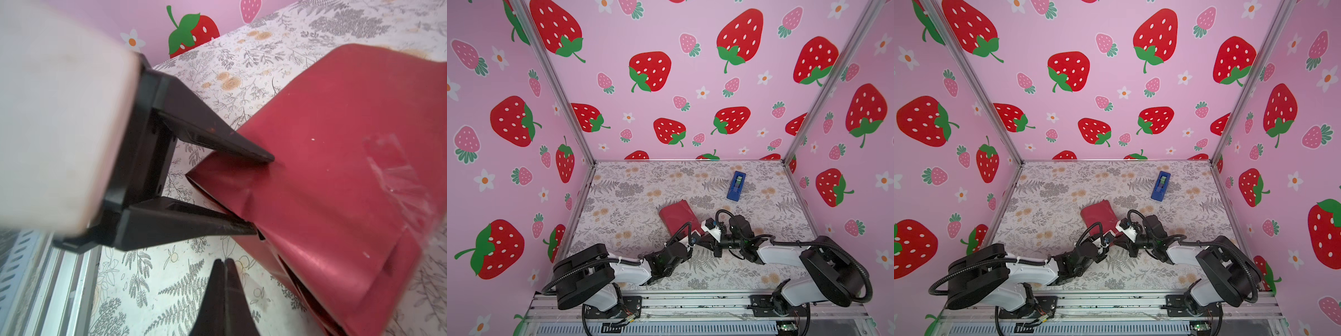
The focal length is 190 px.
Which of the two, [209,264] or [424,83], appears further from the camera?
[209,264]

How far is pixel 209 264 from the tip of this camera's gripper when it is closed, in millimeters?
95

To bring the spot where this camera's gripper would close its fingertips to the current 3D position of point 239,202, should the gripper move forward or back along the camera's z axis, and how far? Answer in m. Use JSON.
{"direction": "forward", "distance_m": 0.020}

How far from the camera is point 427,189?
9.4 cm

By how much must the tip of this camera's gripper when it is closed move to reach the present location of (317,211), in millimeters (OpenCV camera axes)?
(50, -27, 3)

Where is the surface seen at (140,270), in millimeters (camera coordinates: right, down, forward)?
(-85, 98, 197)

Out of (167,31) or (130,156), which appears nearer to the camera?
(130,156)

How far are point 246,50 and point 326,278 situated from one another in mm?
450

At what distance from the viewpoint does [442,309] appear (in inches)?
4.92

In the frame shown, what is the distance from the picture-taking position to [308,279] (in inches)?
3.30

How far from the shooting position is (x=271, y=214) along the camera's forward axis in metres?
0.10

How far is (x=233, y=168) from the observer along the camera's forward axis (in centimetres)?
13.8

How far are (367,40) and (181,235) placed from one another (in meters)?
0.42

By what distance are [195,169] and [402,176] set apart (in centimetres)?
12.7

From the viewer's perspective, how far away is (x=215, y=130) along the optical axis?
0.11 m

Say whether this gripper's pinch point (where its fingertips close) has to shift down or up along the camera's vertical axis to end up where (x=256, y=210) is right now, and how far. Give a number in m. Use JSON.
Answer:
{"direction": "up", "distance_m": 0.026}

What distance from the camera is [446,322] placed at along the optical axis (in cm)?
12.1

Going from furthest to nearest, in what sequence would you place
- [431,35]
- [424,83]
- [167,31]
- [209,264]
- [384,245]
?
[167,31], [431,35], [209,264], [424,83], [384,245]

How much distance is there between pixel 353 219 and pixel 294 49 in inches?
14.68

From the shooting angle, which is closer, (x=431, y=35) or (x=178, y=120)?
(x=178, y=120)

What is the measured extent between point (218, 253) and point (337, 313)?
0.12 metres

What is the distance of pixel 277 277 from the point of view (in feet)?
0.50

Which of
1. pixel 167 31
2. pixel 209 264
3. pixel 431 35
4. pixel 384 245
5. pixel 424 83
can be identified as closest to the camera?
pixel 384 245

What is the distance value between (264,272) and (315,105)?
13.7cm

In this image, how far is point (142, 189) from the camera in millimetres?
113

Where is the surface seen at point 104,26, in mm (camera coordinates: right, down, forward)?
(-316, -349, 490)

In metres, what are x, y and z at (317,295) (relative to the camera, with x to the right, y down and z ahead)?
(0.040, 0.051, 0.082)
